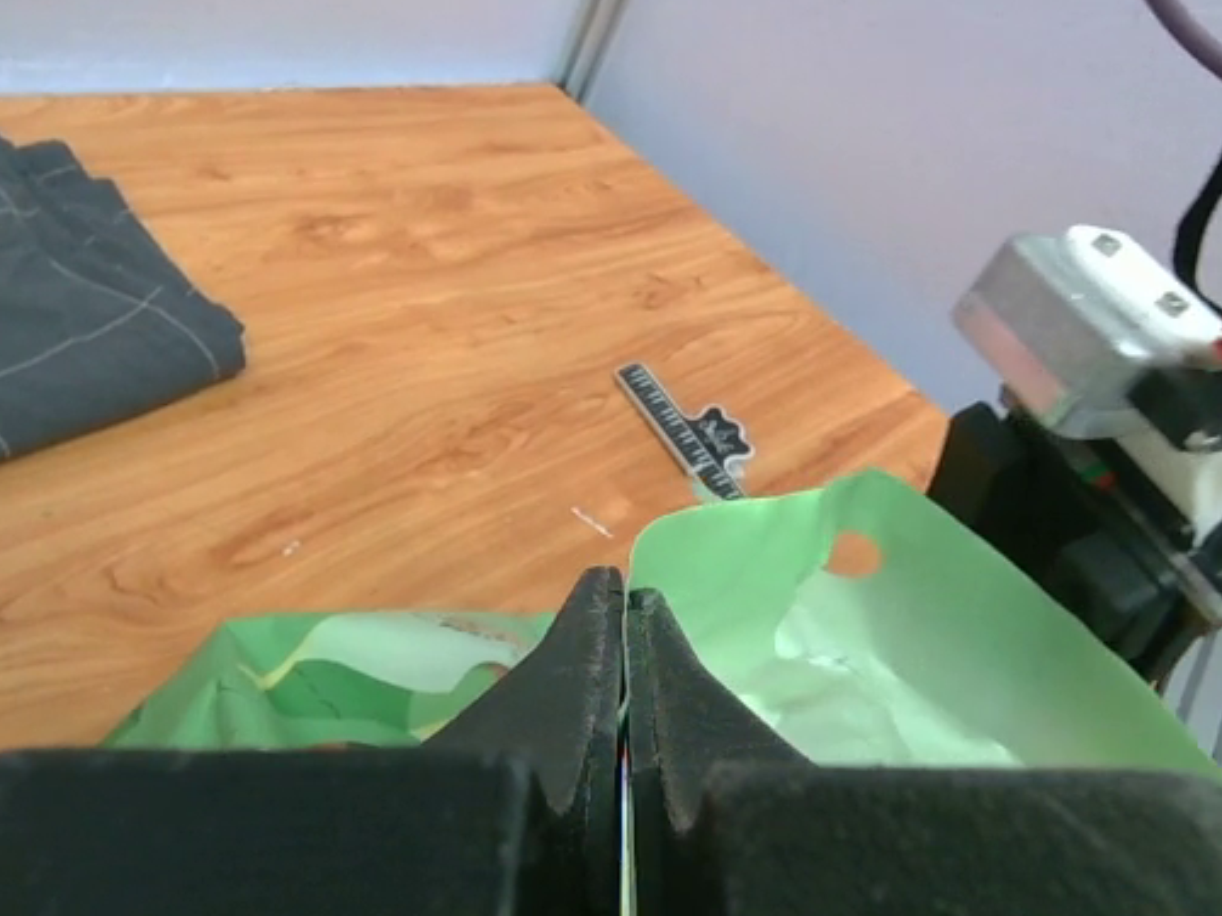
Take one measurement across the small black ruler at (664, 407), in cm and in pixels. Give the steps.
Actual size ≈ 10.2 cm
Opposite edges: (618, 369), (740, 470)
Size in the image = √((740 - 618)² + (470 - 369)²) = 158 px
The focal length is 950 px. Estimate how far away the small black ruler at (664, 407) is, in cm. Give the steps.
Depth = focal length × actual size / size in the image = 950 × 10.2 / 158 = 61.3 cm
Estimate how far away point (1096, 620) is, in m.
0.22
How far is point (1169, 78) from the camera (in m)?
0.64
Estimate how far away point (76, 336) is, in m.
0.41
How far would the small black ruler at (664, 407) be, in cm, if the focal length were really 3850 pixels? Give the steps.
Depth = focal length × actual size / size in the image = 3850 × 10.2 / 158 = 248.5 cm
